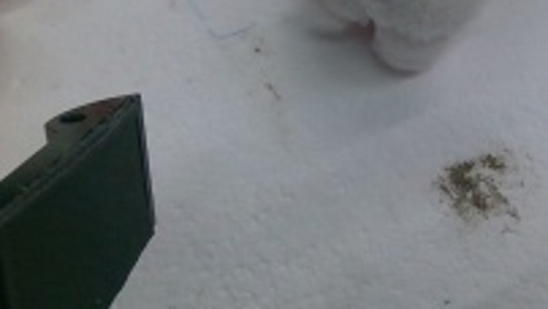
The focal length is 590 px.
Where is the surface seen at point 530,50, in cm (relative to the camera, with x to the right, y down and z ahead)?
(8.3, -3.4, 18.1)

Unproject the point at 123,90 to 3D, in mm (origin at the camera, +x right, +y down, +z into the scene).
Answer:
(-42, -18, 171)

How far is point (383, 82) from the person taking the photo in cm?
17.4

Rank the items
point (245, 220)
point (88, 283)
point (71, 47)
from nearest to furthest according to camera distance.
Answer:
point (88, 283), point (245, 220), point (71, 47)

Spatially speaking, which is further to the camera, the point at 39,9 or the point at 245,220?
the point at 39,9

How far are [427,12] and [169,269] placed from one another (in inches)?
3.52

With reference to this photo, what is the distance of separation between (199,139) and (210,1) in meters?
0.049

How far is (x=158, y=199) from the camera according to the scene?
15.7 cm

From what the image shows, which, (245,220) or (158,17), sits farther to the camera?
(158,17)

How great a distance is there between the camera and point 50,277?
74 mm

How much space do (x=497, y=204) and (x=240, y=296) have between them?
2.84 inches

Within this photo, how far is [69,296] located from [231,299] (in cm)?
7.2

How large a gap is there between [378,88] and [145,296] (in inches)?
3.34

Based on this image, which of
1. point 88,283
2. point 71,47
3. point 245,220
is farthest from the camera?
point 71,47

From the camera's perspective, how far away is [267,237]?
0.153 meters

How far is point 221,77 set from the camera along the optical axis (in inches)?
6.85

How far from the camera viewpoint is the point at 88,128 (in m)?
0.086

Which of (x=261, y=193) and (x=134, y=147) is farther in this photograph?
(x=261, y=193)

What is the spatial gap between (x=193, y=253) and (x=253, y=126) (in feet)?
0.125

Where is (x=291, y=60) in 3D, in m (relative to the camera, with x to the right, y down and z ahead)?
(0.006, -0.028, 0.177)

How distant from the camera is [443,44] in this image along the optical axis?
161 millimetres

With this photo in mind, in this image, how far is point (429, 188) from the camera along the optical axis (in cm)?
15.9

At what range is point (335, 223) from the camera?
154mm
